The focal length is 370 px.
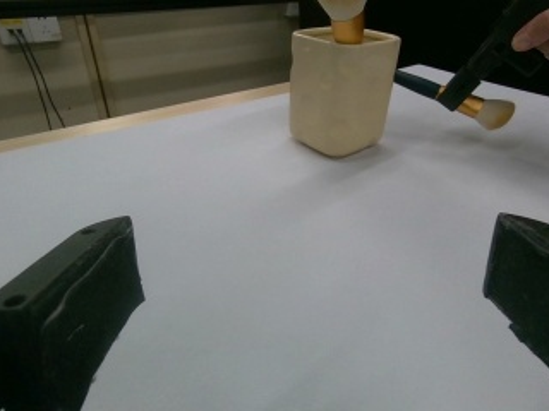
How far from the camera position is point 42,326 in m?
0.06

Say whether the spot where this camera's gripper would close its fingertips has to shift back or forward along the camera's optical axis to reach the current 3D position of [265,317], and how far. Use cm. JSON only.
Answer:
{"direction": "forward", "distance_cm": 9.7}

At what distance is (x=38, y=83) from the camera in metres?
1.26

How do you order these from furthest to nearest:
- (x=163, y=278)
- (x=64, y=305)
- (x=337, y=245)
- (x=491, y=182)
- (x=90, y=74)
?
(x=90, y=74)
(x=491, y=182)
(x=337, y=245)
(x=163, y=278)
(x=64, y=305)

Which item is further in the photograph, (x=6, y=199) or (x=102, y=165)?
(x=102, y=165)

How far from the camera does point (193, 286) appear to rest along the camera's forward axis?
0.749 ft

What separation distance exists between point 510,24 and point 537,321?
0.34m

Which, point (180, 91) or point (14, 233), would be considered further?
point (180, 91)

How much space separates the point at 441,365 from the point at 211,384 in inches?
4.53

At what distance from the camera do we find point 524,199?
1.044 ft

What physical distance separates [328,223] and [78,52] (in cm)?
138.0

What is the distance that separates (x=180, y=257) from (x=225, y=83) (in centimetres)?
163.2

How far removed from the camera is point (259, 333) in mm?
202

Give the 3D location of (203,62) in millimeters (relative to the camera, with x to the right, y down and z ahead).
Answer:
(-314, -631, 1637)

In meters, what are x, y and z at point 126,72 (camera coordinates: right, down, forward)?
(-0.582, -0.522, 1.456)

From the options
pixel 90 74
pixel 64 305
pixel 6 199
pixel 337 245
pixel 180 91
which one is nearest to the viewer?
pixel 64 305

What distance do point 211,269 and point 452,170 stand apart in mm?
256

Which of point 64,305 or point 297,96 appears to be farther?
point 297,96

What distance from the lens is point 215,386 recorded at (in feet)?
0.58

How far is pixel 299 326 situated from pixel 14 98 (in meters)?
1.42

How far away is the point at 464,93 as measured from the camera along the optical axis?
37.2 cm

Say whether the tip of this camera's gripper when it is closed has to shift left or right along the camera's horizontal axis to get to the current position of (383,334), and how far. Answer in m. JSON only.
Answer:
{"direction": "right", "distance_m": 0.049}

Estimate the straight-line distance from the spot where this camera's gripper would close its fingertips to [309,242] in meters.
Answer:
0.15

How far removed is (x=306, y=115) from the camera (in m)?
0.37

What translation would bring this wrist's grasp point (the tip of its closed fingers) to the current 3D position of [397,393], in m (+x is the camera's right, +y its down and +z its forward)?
(0.048, 0.081, 0.061)

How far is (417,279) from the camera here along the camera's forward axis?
23.6cm

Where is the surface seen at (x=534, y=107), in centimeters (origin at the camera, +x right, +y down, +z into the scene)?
(36.1, -13.7, 51.2)
